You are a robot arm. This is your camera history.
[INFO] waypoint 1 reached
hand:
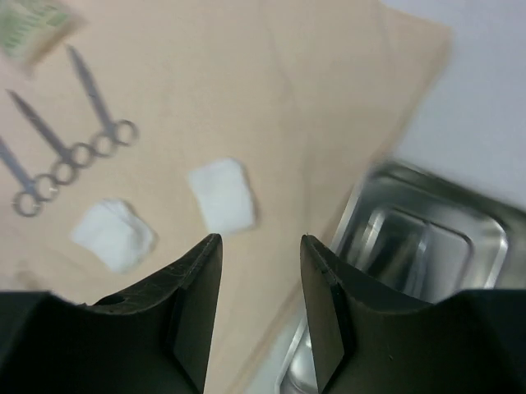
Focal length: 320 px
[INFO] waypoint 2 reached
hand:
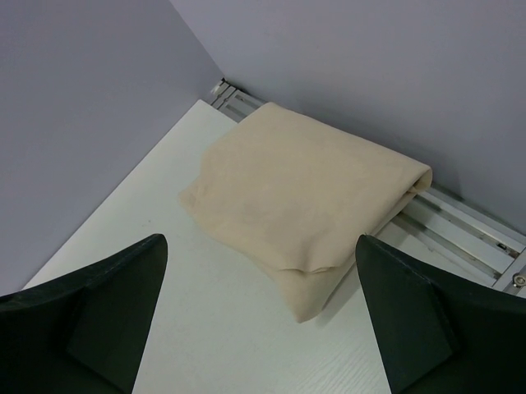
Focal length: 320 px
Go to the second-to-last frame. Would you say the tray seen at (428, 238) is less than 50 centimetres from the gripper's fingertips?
yes
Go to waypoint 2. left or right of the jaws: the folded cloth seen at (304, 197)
Confirmed: right.
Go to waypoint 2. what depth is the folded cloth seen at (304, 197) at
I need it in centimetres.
It's roughly 39.9 centimetres from the lens.
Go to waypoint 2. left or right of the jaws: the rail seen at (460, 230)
Right, I think.
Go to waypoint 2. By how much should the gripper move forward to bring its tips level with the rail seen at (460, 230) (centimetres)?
12.4 centimetres in the pointing direction.
